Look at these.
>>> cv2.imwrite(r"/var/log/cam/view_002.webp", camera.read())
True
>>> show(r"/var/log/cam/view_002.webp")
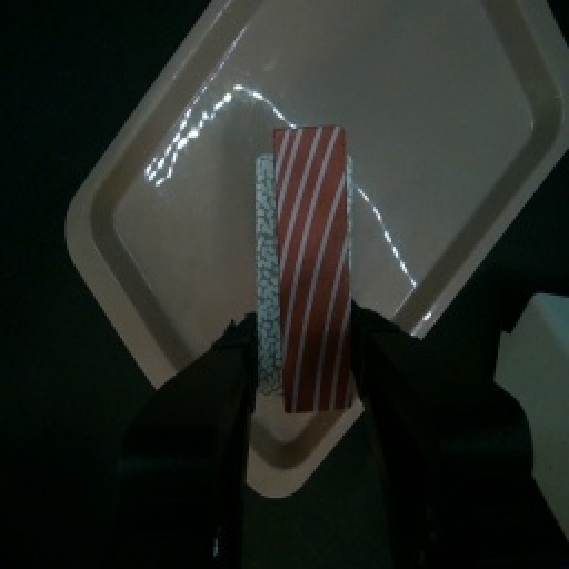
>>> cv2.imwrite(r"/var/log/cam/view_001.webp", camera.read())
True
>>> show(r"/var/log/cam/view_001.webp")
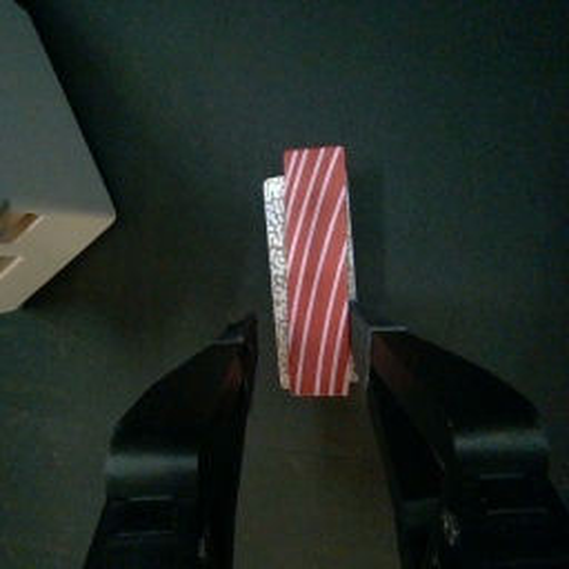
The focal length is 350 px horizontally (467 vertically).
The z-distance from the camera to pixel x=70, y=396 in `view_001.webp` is 0.19 metres.
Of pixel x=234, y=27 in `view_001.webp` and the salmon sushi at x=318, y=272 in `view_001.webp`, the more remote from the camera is pixel x=234, y=27 in `view_001.webp`.
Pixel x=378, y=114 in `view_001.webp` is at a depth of 0.16 metres.
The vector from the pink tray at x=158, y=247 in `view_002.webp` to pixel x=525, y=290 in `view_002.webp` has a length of 0.20 metres.
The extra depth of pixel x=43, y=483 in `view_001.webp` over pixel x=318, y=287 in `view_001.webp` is 0.06 metres.
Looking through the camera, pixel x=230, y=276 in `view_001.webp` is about 0.17 metres away.
